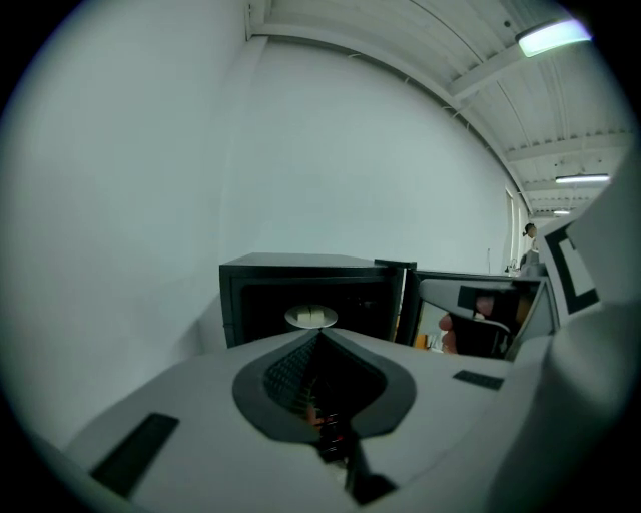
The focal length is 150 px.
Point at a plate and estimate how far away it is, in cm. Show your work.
Location: (291, 317)
Edge pixels: (284, 317), (337, 317)
Size in pixels = 337 - 284 = 53 px
Actual size ≈ 14.2 cm
Depth = focal length * actual size / size in pixels = 150 * 14.2 / 53 = 40.2 cm
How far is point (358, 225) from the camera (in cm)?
81.9
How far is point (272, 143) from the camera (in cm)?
66.0
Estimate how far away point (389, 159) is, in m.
0.845
